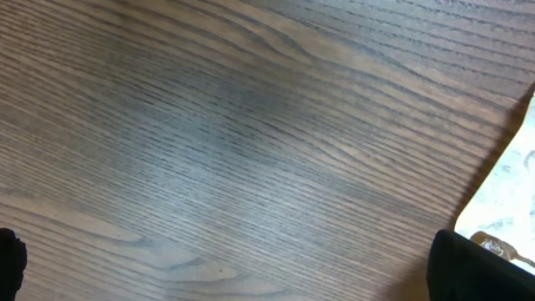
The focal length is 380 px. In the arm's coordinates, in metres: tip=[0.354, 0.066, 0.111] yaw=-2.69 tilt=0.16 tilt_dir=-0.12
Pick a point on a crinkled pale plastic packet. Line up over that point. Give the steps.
Crinkled pale plastic packet: at (532, 207)
Where the gripper would land: (247, 102)
Error right in the picture ≈ 0.146 m
Error up in the picture ≈ -0.044 m
Picture right, in the arm's axes = (cos(yaw), sin(yaw)) = (cos(-2.69), sin(-2.69)) = (-0.900, -0.436)
Picture up, in the arm's axes = (-sin(yaw), cos(yaw)) = (0.436, -0.900)
Move = error right · picture right + error up · picture up = 0.146 · (-0.900, -0.436) + (-0.044) · (0.436, -0.900) = (-0.151, -0.024) m
Goal = tip + move = (0.354, 0.066) + (-0.151, -0.024) = (0.203, 0.042) m
Distance to move = √((-0.151)² + (-0.024)²) = 0.153 m
Lined up already (within 0.02 m)? 0.153 ≥ 0.02, so no
